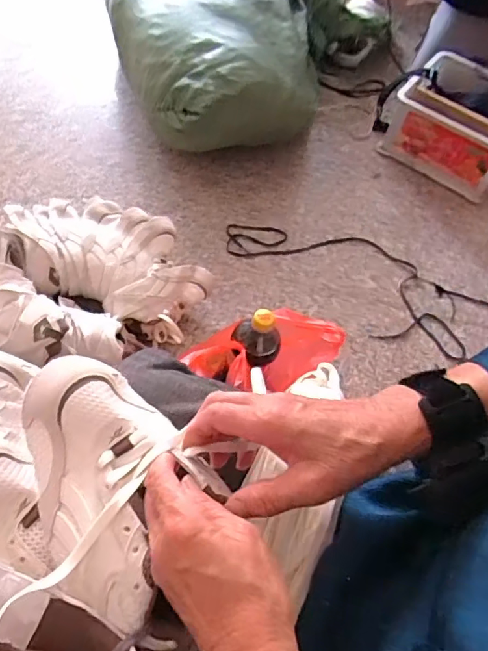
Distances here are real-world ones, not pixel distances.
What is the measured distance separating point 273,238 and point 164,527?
871 mm

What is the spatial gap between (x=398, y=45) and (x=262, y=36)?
0.611 metres

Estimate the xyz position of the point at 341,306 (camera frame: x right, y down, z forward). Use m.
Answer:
(0.191, -0.039, 1.034)

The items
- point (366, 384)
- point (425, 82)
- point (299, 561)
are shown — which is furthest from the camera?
point (425, 82)

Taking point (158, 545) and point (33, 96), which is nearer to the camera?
point (158, 545)

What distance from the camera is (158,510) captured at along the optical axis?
298 mm

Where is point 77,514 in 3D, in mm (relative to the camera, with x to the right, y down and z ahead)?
(-117, 132, 329)

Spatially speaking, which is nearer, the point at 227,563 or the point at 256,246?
the point at 227,563

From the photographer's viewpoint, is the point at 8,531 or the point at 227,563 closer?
the point at 227,563

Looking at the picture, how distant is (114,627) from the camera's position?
0.307m

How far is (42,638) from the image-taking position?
1.007 ft

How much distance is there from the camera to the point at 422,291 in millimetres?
1084

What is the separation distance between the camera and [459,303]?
1.076 meters

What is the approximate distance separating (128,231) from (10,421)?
0.566 metres

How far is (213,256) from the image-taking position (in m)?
1.049

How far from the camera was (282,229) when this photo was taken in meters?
1.114

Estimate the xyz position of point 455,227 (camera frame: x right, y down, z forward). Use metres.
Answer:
(0.472, -0.223, 1.198)

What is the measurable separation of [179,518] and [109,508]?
6.6 cm

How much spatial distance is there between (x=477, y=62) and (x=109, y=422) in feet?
4.357

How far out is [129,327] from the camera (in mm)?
868

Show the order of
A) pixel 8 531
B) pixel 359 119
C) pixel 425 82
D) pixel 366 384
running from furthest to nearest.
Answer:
pixel 359 119 → pixel 425 82 → pixel 366 384 → pixel 8 531

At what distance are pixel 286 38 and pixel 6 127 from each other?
698 millimetres

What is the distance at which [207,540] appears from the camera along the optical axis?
0.280 m
